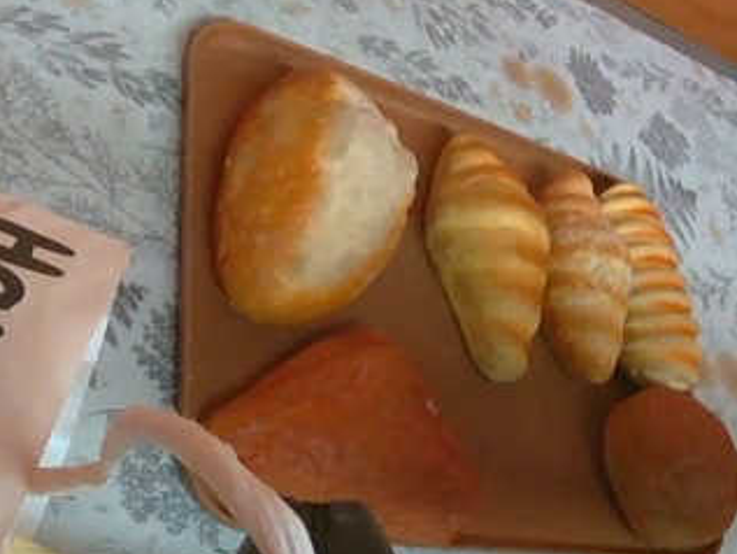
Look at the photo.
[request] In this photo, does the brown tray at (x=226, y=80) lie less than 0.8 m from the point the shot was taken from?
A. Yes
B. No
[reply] A
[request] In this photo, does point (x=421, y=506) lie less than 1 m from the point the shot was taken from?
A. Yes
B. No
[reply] A
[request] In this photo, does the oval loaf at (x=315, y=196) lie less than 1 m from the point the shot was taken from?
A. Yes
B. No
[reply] A
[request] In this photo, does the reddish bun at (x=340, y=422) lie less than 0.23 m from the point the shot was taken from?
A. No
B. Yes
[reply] A
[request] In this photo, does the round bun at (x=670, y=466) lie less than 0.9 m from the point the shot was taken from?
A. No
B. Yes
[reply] B
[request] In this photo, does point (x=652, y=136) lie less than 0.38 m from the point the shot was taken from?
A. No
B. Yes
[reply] A
